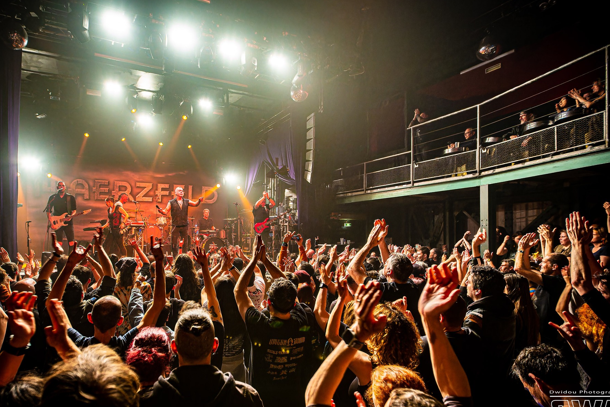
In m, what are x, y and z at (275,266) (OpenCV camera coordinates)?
(-0.28, 0.59, 3.02)

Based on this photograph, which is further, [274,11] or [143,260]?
[274,11]

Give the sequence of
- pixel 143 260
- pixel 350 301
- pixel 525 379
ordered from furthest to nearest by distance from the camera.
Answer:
pixel 143 260 → pixel 350 301 → pixel 525 379

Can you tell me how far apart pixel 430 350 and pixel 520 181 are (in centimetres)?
785

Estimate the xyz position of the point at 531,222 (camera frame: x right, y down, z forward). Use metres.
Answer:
(5.99, 0.52, 8.91)

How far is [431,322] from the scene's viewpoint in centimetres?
131

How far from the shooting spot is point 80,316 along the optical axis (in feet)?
7.71

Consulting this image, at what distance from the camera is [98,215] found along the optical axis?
538 inches

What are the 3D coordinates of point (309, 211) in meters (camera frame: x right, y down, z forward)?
(0.14, 0.28, 11.72)

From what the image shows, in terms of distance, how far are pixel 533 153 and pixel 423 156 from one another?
130 inches

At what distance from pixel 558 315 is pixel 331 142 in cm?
972

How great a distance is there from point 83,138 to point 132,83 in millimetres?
3582

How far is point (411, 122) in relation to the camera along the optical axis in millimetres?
10432

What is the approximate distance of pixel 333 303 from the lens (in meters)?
2.56

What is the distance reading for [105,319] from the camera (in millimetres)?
1672

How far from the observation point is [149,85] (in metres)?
12.7

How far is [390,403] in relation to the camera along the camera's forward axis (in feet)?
3.11

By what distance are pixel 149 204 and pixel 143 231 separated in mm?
3029

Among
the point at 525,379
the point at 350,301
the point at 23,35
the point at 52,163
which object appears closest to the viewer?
the point at 525,379

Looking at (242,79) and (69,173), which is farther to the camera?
(69,173)

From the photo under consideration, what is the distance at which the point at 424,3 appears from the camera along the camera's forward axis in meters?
9.33

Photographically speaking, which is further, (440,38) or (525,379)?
(440,38)

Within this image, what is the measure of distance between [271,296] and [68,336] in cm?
99
